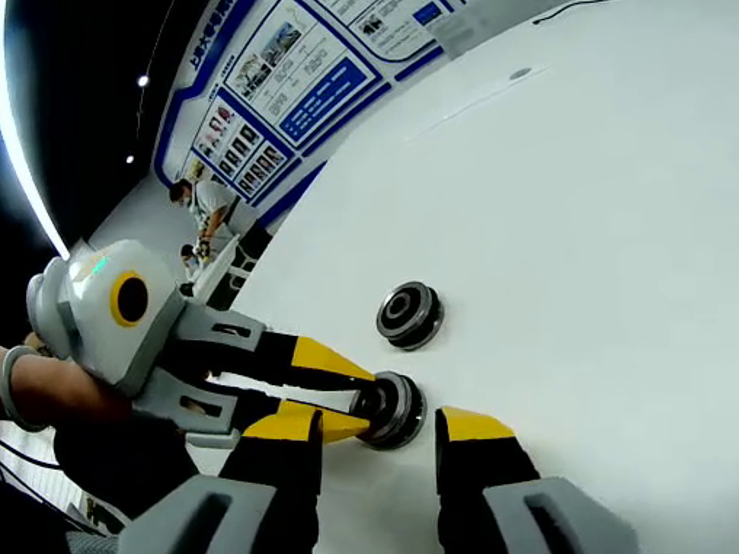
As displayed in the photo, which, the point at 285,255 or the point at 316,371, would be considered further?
the point at 285,255

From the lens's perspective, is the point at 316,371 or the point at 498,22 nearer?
the point at 316,371

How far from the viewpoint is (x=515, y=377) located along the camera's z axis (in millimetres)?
129

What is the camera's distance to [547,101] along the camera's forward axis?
256 millimetres

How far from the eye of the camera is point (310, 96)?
222.0 cm

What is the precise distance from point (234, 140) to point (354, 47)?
168.5 cm

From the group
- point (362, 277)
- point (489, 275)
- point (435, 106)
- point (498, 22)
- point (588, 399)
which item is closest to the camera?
point (588, 399)

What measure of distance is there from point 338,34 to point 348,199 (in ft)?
6.63

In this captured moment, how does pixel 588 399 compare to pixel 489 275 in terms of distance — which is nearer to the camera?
pixel 588 399

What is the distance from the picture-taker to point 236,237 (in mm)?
2117

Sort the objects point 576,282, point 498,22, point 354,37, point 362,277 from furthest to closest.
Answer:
point 354,37 → point 498,22 → point 362,277 → point 576,282

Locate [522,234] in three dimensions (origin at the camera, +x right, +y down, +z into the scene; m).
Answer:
(0.099, -0.027, 0.180)

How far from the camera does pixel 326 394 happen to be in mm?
223

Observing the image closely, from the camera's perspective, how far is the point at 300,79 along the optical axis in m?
2.10

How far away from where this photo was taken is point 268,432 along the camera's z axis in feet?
0.27

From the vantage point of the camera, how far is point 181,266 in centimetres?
377.0

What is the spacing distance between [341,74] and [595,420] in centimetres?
251.2

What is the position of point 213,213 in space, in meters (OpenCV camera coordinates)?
(-1.175, -0.470, 2.066)

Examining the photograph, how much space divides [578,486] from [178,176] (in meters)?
4.69

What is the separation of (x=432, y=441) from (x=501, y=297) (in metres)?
0.09

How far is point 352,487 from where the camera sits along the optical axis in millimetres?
148

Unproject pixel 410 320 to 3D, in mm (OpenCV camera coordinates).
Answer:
(24, 26, 180)

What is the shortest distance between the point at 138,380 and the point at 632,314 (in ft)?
0.81
